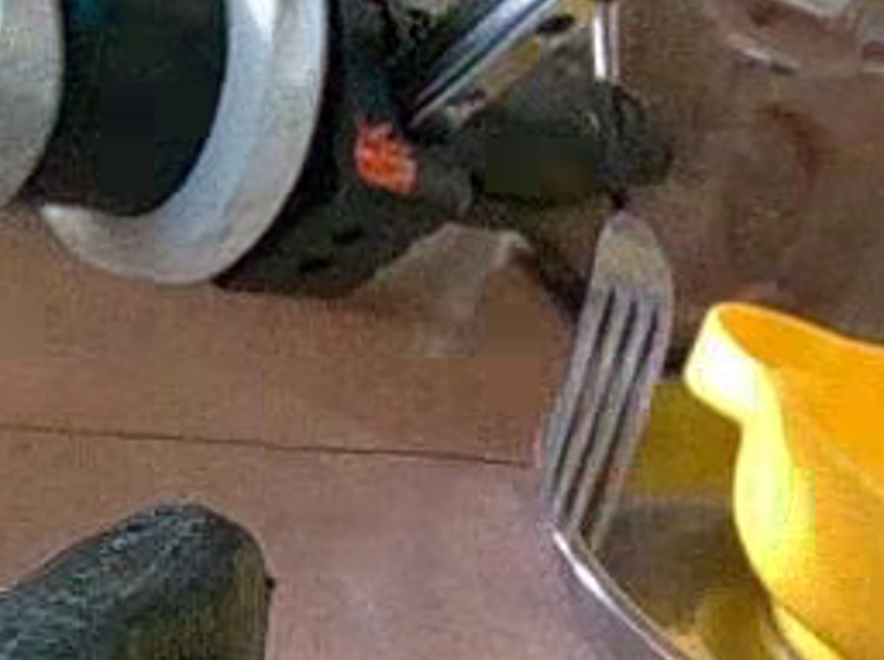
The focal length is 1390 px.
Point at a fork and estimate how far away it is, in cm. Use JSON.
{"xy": [589, 438], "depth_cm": 31.3}
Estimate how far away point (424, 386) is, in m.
0.38
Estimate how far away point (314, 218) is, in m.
0.21
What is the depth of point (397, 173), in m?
0.21
